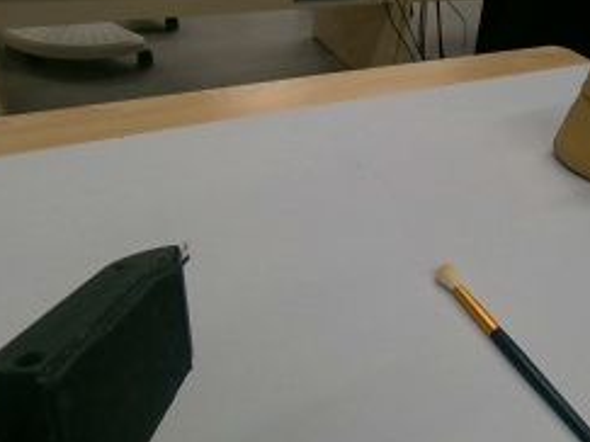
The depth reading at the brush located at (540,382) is 25 centimetres.
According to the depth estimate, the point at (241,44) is 216 centimetres from the camera.
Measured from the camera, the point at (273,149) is 42 centimetres away.
